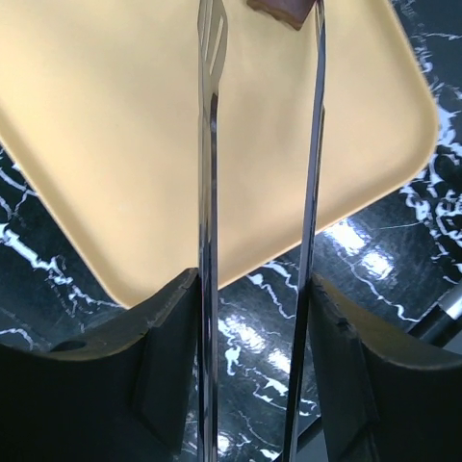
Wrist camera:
[INFO] the yellow tray seen at (83,86) offset from gripper (L/R): 10 cm left
[INFO] hand lateral shift for the chocolate seen at (291,14): 2 cm right
[INFO] the chocolate seen at (291,14) depth along approach from the gripper tips: 14 cm
[INFO] axial distance tip to the yellow tray seen at (83,86): 12 cm
